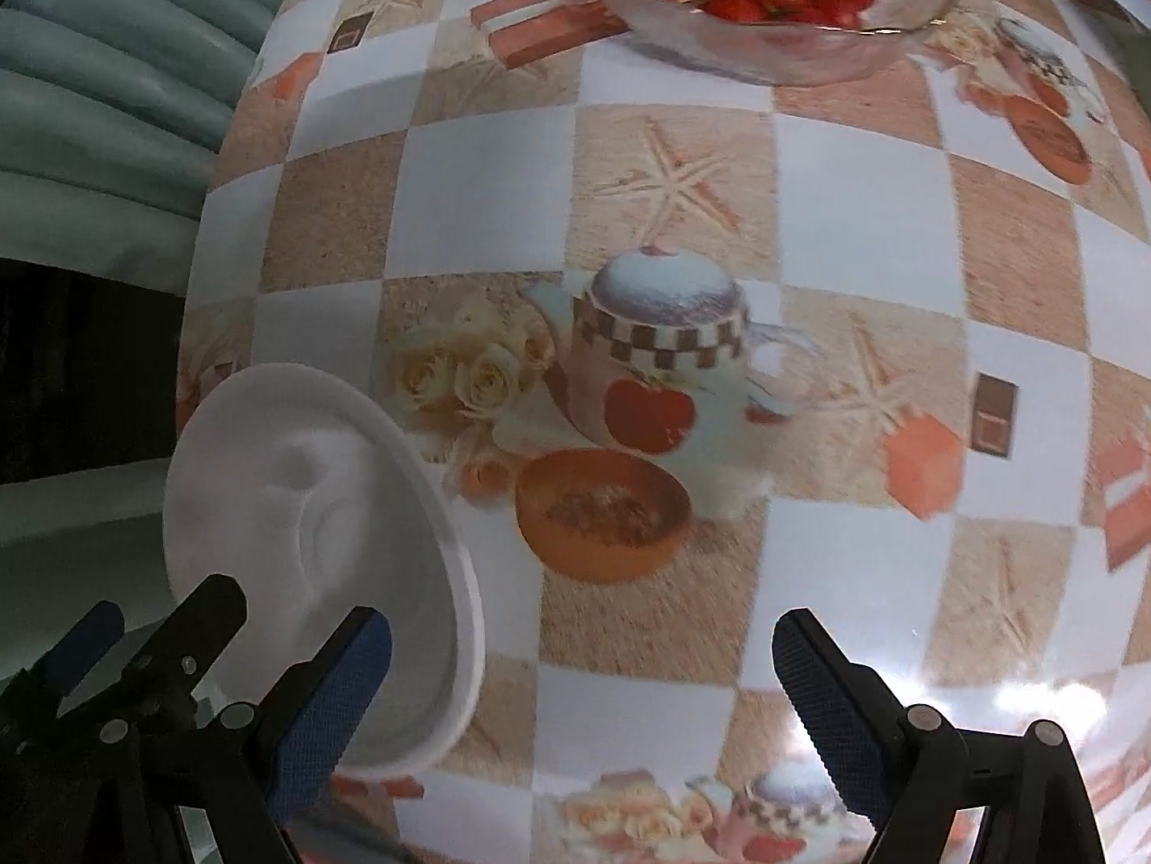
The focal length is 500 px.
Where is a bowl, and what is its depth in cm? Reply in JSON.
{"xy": [600, 517], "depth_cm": 14.6}
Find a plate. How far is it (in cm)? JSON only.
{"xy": [295, 491], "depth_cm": 16.6}
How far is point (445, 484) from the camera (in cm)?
15.5
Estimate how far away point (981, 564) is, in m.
0.121
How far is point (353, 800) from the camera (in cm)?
18.4
